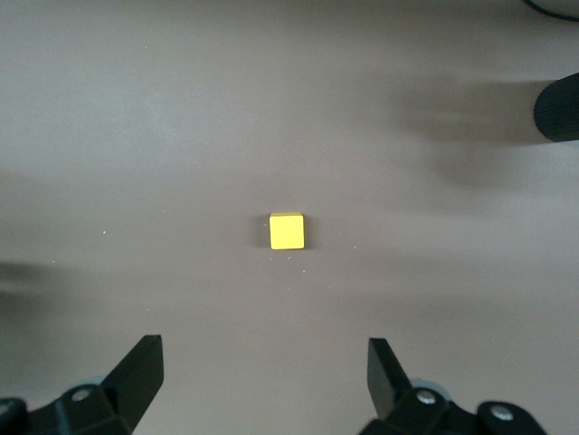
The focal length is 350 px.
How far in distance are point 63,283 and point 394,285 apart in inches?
22.05

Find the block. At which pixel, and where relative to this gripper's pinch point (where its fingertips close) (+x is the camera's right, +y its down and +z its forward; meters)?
[287, 231], offset (0.004, -0.041, 0.363)

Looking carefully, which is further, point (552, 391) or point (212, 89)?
point (552, 391)

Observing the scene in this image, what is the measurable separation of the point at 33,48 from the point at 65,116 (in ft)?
0.364

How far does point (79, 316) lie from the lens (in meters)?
0.597

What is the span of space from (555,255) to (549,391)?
9.58 inches

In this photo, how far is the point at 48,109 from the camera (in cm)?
55.3

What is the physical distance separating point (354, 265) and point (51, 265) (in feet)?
1.673

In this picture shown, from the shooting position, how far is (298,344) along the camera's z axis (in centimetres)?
60.1

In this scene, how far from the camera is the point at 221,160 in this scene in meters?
0.562

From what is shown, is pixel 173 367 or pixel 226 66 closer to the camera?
pixel 226 66

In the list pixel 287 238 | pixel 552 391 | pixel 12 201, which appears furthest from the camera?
pixel 552 391

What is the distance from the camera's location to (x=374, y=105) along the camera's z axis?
549mm

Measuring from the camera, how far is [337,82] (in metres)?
0.545

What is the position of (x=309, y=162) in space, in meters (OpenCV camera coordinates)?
(0.029, -0.090, 0.561)

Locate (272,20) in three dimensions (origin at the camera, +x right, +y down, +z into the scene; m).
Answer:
(-0.029, -0.304, 0.534)

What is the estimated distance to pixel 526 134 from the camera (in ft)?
1.816

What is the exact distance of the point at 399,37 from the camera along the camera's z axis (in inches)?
21.10
